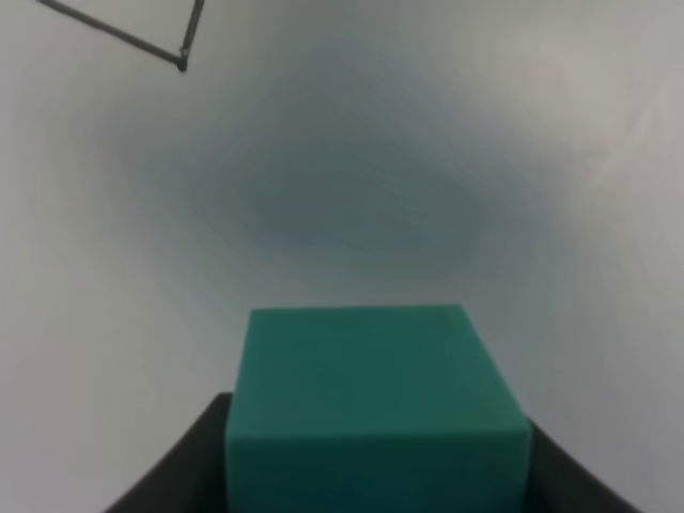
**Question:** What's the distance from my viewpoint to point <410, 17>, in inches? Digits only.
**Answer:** 7.7

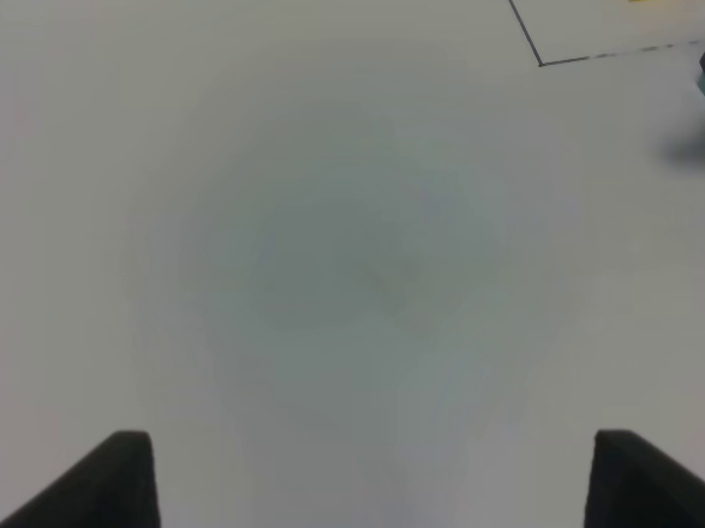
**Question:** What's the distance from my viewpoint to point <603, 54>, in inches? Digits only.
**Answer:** 20.7

